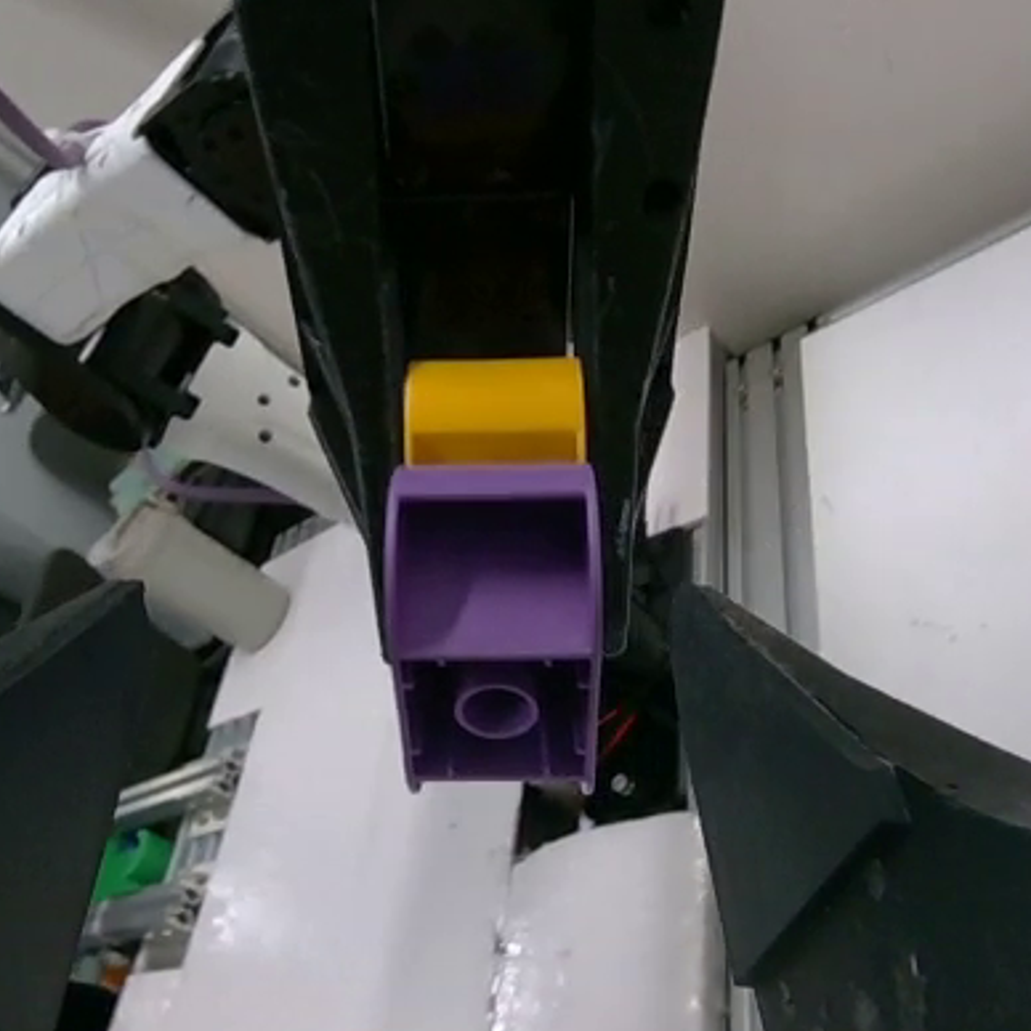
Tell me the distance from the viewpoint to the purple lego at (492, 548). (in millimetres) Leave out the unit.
161
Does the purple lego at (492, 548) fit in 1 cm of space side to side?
nope
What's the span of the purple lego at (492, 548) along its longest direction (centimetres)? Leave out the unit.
5
